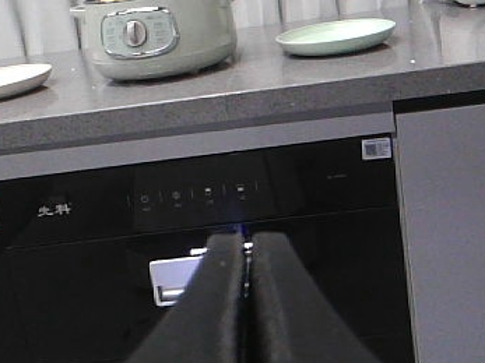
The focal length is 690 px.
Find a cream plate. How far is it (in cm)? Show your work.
Position in the image: (368, 30)
Opposite edges: (279, 45), (393, 30)
Size in pixels = √((393 − 279)² + (45 − 30)²) = 115 px
Physical size ≈ 18.2 cm
Distance = focal length × physical size / size in pixels = 690 × 18.2 / 115 = 109.2 cm
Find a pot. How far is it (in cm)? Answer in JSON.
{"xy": [172, 32], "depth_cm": 105.4}
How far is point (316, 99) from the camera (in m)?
0.95
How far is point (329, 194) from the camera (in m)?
1.00
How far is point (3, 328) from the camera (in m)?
1.02
